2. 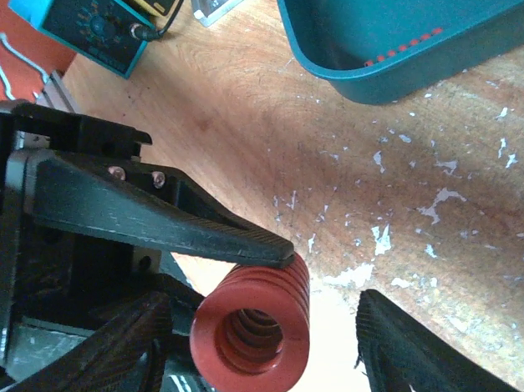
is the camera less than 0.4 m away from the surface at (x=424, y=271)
Yes.
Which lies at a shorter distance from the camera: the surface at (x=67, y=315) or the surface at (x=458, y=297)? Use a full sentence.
Of the surface at (x=67, y=315) and the surface at (x=458, y=297), the lower depth value goes to the surface at (x=67, y=315).
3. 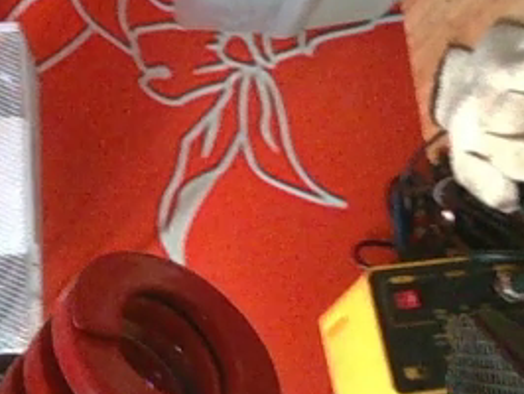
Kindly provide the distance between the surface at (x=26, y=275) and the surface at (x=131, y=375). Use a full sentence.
Taking depth into account, the surface at (x=26, y=275) and the surface at (x=131, y=375) are 0.513 m apart.
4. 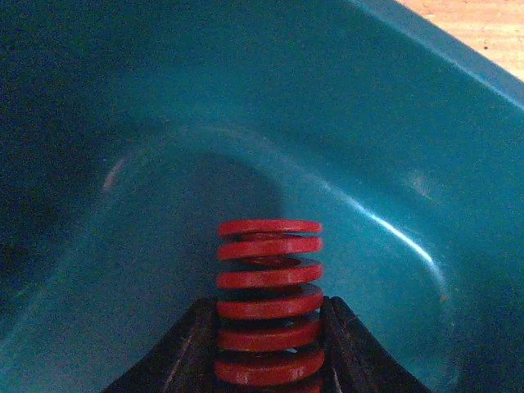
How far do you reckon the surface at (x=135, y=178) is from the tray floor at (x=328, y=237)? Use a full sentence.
Between the surface at (x=135, y=178) and the tray floor at (x=328, y=237), the distance is 0.068 m.
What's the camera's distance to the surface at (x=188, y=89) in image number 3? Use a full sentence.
The camera sees the surface at (x=188, y=89) in image number 3 at a depth of 0.746 m.
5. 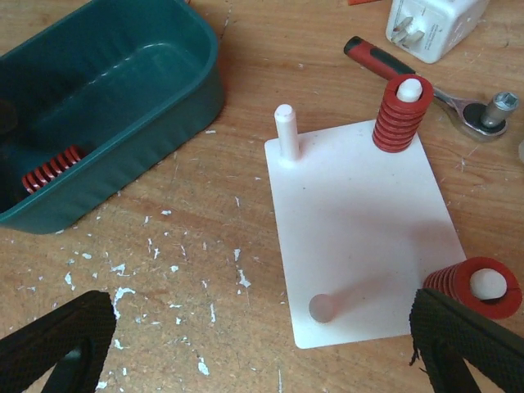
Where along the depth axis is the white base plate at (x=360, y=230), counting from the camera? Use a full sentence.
In this image, the depth of the white base plate at (x=360, y=230) is roughly 0.225 m.
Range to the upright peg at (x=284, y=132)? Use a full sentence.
The scene depth at the upright peg at (x=284, y=132) is 0.213 m.
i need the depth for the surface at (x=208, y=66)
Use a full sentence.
The surface at (x=208, y=66) sits 0.240 m from the camera.
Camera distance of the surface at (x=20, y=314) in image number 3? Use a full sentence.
The surface at (x=20, y=314) in image number 3 sits 0.562 m from the camera.
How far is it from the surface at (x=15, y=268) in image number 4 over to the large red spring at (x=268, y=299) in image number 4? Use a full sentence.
The distance separating the surface at (x=15, y=268) in image number 4 and the large red spring at (x=268, y=299) in image number 4 is roughly 0.076 m.
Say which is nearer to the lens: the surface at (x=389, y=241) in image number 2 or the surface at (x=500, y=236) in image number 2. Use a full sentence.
For the surface at (x=389, y=241) in image number 2 versus the surface at (x=500, y=236) in image number 2, closer to the camera is the surface at (x=500, y=236) in image number 2.
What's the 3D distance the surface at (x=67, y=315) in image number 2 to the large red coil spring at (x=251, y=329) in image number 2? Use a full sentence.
The estimated distance from the large red coil spring at (x=251, y=329) in image number 2 to the surface at (x=67, y=315) in image number 2 is 0.061 m.
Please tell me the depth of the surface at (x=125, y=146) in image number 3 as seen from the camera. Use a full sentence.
The distance from the camera to the surface at (x=125, y=146) in image number 3 is 0.727 m.
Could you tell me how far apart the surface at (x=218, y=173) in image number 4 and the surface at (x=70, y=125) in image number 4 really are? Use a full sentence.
distance from the surface at (x=218, y=173) in image number 4 to the surface at (x=70, y=125) in image number 4 is roughly 0.045 m
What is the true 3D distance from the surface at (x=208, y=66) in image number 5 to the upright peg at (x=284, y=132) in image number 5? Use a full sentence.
Measured in 3D, the distance from the surface at (x=208, y=66) in image number 5 to the upright peg at (x=284, y=132) in image number 5 is 0.083 m.
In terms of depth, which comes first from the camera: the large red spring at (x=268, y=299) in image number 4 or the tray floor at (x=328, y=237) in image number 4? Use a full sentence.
Between the large red spring at (x=268, y=299) in image number 4 and the tray floor at (x=328, y=237) in image number 4, the one closer to the camera is the large red spring.
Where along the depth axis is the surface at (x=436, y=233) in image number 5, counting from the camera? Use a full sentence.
The scene depth at the surface at (x=436, y=233) in image number 5 is 0.216 m.
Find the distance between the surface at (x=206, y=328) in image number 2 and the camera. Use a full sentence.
The picture puts the surface at (x=206, y=328) in image number 2 at a depth of 0.080 m.
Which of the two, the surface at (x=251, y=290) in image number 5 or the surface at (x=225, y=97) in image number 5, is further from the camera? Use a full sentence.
Between the surface at (x=225, y=97) in image number 5 and the surface at (x=251, y=290) in image number 5, the one that lies farther from the camera is the surface at (x=225, y=97) in image number 5.
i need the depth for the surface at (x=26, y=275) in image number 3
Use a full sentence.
Measured from the camera, the surface at (x=26, y=275) in image number 3 is 0.565 m away.
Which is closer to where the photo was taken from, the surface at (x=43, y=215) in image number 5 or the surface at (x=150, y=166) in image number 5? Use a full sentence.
Of the surface at (x=43, y=215) in image number 5 and the surface at (x=150, y=166) in image number 5, nearest the camera position is the surface at (x=43, y=215) in image number 5.
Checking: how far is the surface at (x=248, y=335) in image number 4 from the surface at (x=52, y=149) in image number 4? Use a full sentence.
The segment joining the surface at (x=248, y=335) in image number 4 and the surface at (x=52, y=149) in image number 4 has a length of 0.071 m.
